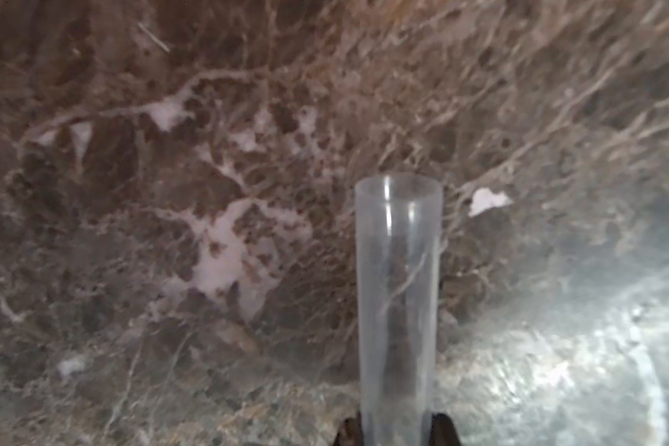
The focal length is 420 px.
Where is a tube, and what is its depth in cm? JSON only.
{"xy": [399, 201], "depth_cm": 9.3}
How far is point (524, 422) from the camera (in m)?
0.106
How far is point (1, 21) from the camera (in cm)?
9.5
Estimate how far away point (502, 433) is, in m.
0.107
